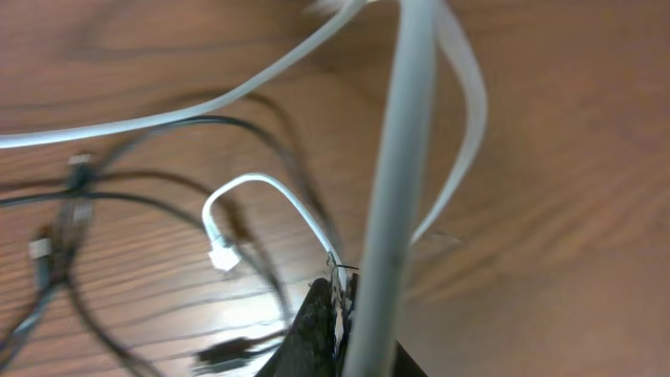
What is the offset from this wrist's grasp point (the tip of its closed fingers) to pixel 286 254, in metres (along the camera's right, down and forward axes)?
(-0.034, 0.017, 0.162)

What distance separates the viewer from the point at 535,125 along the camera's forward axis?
0.268 metres

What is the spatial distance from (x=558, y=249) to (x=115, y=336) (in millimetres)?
358

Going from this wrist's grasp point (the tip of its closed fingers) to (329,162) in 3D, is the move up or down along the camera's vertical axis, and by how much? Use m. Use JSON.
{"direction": "up", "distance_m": 0.053}

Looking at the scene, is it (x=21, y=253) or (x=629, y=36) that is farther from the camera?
(x=629, y=36)

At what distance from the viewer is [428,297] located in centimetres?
27.5

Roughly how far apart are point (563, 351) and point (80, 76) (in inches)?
17.28

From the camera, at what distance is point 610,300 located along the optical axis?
29.7 cm

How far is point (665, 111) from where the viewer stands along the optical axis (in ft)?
0.922

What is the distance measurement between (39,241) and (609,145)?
17.42 inches

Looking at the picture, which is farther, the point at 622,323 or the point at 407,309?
the point at 622,323

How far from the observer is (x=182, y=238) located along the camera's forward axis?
246mm

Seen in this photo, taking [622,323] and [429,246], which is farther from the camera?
[622,323]

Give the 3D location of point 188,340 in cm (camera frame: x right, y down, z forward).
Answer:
(-10.8, 11.7, 25.6)

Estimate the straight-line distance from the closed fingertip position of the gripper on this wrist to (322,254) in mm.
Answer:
167

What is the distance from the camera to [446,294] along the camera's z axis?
0.277 m

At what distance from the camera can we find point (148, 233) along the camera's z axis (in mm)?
243

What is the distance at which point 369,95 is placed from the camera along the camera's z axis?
25.0cm

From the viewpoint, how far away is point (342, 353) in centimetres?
6.3

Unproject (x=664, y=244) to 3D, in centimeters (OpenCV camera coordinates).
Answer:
(29.2, 5.1, 29.6)

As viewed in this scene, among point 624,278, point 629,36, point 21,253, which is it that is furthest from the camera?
point 624,278

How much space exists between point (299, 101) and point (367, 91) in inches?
1.98

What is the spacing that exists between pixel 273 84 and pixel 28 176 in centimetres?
17.8

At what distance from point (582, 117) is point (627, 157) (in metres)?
0.055

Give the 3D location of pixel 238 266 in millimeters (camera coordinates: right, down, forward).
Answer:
(-70, 59, 253)

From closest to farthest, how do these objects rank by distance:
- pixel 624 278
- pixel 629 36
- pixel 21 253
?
1. pixel 21 253
2. pixel 629 36
3. pixel 624 278

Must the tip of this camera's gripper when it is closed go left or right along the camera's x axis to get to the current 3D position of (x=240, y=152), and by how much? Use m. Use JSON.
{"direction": "left", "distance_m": 0.065}
